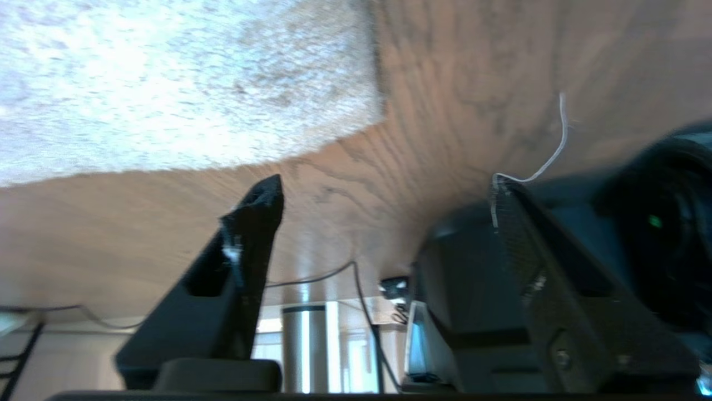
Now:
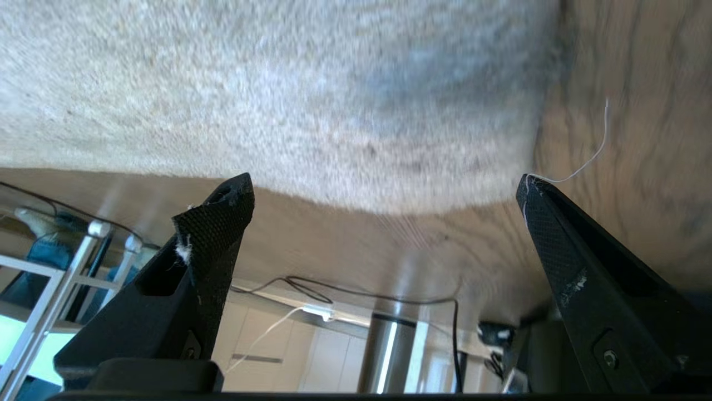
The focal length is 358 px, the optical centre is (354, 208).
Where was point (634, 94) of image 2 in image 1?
[432, 10]
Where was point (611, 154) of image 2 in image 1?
[432, 68]
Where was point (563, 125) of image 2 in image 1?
[392, 46]
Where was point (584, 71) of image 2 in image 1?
out of view
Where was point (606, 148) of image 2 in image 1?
[427, 64]
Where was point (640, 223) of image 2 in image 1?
[469, 132]
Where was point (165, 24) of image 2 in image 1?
out of view
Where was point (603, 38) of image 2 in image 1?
out of view
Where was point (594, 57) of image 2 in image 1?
out of view
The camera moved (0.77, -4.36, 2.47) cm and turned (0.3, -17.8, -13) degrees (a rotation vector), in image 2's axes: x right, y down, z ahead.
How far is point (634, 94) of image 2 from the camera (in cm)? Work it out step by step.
Same point in image 1: (432, 10)
Lens distortion: small
With the camera's turn undone = (432, 10) rotated by (-0.3, 17.8, 13) degrees = (612, 22)
Shift in y = 22 - 94 = -72 px
Pixels from centre = 22 - 208 = -186 px
Depth = (focal length * move down - pixels from centre * move ahead) / shift = (358 * (-4.36) - (-186) * 2.47) / (-72) = (-1560.88 - (-459.42)) / (-72) = -1101.46 / (-72) = 15.3 cm
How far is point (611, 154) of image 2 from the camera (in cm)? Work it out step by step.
Same point in image 1: (432, 68)
Lens distortion: small
With the camera's turn undone = (432, 68) rotated by (-0.3, 17.8, 13) degrees = (596, 88)
Shift in y = 88 - 154 = -66 px
Pixels from centre = 88 - 208 = -120 px
Depth = (focal length * move down - pixels from centre * move ahead) / shift = (358 * (-4.36) - (-120) * 2.47) / (-66) = (-1560.88 - (-296.4)) / (-66) = -1264.48 / (-66) = 19.2 cm
